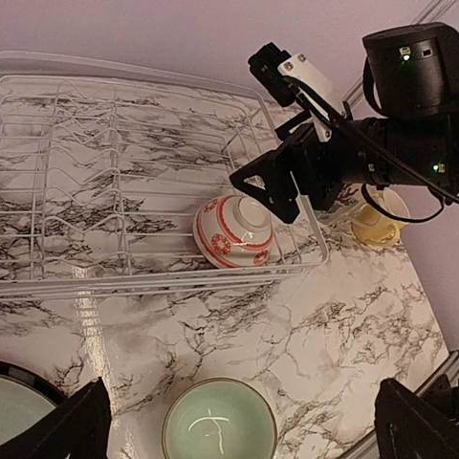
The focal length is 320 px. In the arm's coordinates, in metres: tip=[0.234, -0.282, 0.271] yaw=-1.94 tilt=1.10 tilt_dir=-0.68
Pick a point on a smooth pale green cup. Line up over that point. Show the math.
Smooth pale green cup: pixel (220, 420)
Where the gripper would land: (114, 410)
Gap right in the picture ≈ 0.104 m
Gap up in the picture ≈ -0.003 m
Picture right, in the arm's axes = (cos(yaw), sin(yaw)) = (cos(-1.94), sin(-1.94)) = (-0.361, -0.933)
Picture up, in the arm's axes = (-sin(yaw), cos(yaw)) = (0.933, -0.361)
Move = gap right × picture right + gap up × picture up = 0.104 × (-0.361, -0.933) + (-0.003) × (0.933, -0.361) = (-0.040, -0.096) m
New position = tip + move = (0.234, -0.282) + (-0.040, -0.096) = (0.194, -0.378) m
Distance to move = √((-0.040)² + (-0.096)²) = 0.104 m
Lined up before moving (within 0.02 m)? 0.104 ≥ 0.02, so no
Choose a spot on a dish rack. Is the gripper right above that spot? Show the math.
Dish rack: pixel (89, 160)
Where the gripper would land: (114, 410)
Gap right in the picture ≈ -0.094 m
Gap up in the picture ≈ 0.311 m
Picture right, in the arm's axes = (cos(yaw), sin(yaw)) = (cos(-1.94), sin(-1.94)) = (-0.361, -0.933)
Picture up, in the arm's axes = (-sin(yaw), cos(yaw)) = (0.933, -0.361)
Move = gap right × picture right + gap up × picture up = -0.094 × (-0.361, -0.933) + 0.311 × (0.933, -0.361) = (0.324, -0.025) m
New position = tip + move = (0.234, -0.282) + (0.324, -0.025) = (0.558, -0.307) m
Distance to move = √(0.324² + (-0.025)²) = 0.325 m
Lined up (within 0.02 m)? 0.325 ≥ 0.02, so no
